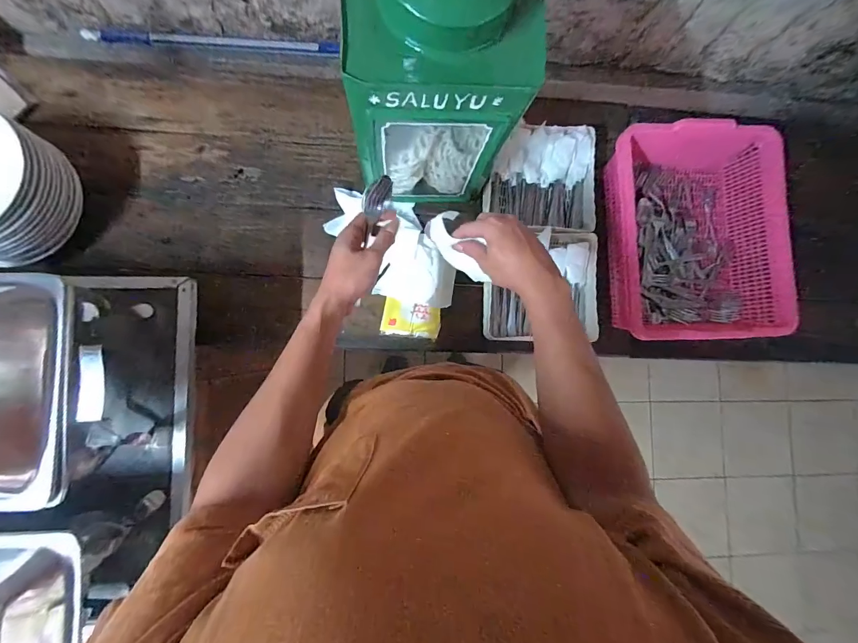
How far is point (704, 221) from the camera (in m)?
0.68
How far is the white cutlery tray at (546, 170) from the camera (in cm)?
75.5
